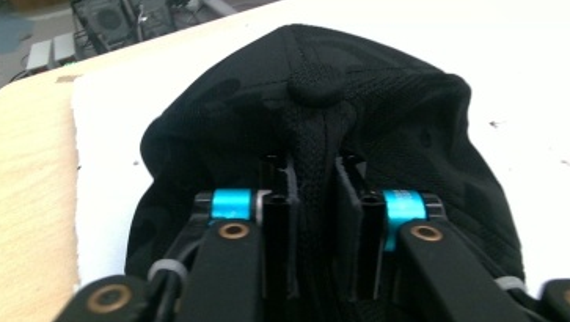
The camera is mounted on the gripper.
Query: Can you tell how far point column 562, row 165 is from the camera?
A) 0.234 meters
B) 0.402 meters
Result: A
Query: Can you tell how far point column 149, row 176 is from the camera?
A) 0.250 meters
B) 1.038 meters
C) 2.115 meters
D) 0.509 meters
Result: A
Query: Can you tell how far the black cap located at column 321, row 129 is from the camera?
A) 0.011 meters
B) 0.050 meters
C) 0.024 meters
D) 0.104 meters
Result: D
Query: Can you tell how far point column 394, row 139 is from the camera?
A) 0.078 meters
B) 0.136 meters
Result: B
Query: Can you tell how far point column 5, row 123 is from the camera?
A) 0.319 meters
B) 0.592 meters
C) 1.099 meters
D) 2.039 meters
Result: A
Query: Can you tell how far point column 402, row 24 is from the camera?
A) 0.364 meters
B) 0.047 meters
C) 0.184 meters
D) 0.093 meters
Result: A
